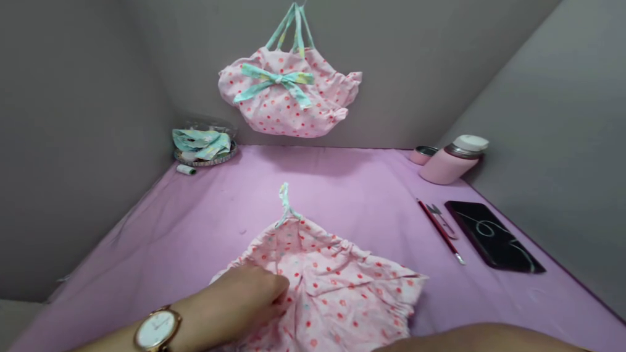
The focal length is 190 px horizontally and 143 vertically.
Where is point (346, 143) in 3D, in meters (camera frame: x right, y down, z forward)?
(0.106, -0.142, 0.660)

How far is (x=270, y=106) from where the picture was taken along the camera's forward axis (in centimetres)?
36.5

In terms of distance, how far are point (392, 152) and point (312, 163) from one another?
0.273 m

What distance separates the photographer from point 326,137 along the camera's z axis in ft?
2.116

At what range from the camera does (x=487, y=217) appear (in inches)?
18.57

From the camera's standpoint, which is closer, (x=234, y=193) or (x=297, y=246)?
(x=297, y=246)

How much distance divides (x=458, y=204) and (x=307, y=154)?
0.392 m

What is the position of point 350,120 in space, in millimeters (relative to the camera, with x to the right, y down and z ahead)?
(113, -236, 632)

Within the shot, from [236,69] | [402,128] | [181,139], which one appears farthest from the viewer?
[402,128]

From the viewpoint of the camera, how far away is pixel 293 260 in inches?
12.67

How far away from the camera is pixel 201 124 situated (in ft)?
1.726

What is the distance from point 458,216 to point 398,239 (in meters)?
0.168

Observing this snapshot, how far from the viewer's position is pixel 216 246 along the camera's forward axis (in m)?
0.330

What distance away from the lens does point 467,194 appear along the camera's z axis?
535mm

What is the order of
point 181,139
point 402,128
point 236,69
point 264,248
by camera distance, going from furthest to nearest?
1. point 402,128
2. point 181,139
3. point 236,69
4. point 264,248

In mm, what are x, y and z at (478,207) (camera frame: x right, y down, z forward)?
(353, 91, 495)

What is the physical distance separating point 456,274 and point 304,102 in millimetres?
445

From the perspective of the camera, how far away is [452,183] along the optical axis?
22.01 inches

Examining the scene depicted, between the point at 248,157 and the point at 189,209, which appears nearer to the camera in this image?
the point at 189,209

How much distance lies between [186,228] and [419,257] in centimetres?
42.4

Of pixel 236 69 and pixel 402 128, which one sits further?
pixel 402 128

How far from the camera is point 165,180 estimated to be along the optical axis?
434 millimetres

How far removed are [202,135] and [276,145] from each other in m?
0.233
